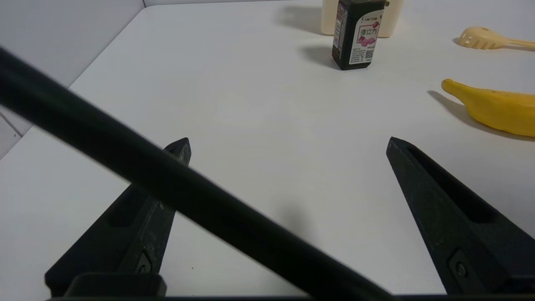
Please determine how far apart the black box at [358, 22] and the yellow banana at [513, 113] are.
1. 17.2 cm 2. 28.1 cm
1
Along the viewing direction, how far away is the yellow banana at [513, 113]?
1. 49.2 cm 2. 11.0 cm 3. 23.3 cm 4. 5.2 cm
3
